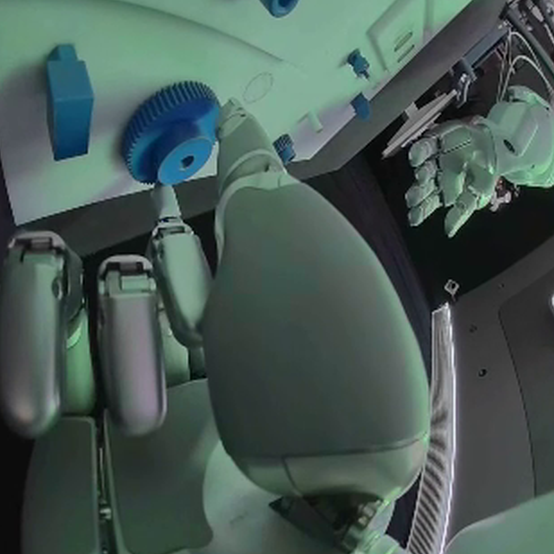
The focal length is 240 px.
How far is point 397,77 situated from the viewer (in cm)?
29.7

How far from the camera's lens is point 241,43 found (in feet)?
0.317

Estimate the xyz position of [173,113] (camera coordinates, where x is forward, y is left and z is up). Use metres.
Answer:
(0.095, 0.047, 0.061)

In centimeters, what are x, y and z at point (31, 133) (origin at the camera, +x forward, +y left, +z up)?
(5.4, 9.5, 4.4)

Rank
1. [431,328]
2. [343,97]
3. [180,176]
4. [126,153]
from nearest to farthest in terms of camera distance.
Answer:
[126,153] → [180,176] → [343,97] → [431,328]

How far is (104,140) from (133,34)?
50 mm

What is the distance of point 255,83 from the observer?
132 mm

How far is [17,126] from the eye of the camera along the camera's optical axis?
47 millimetres

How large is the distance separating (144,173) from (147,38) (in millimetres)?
60

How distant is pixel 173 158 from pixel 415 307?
246.0cm

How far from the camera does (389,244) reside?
200.9cm

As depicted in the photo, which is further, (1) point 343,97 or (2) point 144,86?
(1) point 343,97

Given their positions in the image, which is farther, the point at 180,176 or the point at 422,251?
the point at 422,251

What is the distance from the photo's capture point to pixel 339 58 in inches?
6.43

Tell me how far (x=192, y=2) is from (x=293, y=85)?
0.386 feet

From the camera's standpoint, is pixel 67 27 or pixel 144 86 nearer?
pixel 67 27

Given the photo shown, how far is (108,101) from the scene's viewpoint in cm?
7.3

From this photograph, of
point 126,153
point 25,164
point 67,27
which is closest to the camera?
point 67,27

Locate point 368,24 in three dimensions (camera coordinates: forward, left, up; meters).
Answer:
(0.140, -0.080, 0.149)

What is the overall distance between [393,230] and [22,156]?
2.643 meters

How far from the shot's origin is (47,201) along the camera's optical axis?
89 millimetres

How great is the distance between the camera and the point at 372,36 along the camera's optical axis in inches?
6.10

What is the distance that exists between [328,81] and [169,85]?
0.505 feet
